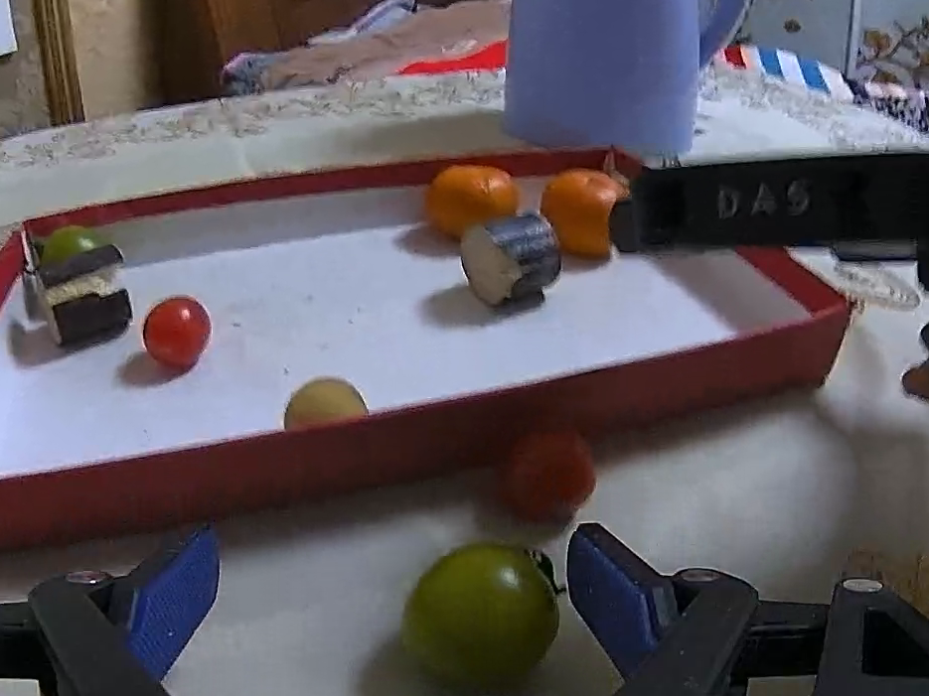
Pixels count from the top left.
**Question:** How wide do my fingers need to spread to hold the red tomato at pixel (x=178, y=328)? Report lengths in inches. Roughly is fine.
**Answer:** I'd put it at 1 in.

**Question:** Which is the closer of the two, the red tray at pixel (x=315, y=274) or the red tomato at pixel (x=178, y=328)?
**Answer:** the red tomato

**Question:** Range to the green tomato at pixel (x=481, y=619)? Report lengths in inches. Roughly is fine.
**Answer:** Its depth is about 6 in.

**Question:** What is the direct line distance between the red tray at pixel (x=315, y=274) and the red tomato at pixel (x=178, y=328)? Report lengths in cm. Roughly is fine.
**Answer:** About 9 cm apart.

